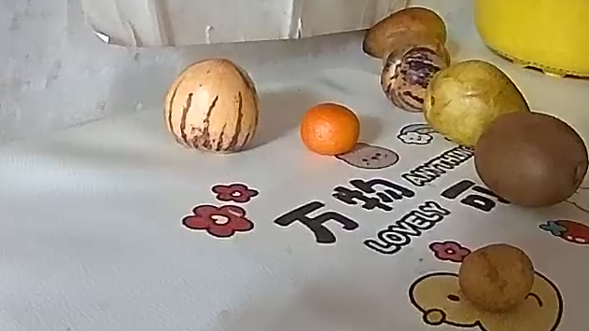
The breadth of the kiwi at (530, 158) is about 5.8 centimeters.
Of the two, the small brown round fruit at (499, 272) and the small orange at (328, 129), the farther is the small orange.
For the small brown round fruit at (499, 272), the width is 3.1 centimeters.
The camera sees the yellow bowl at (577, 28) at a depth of 60.4 centimeters.
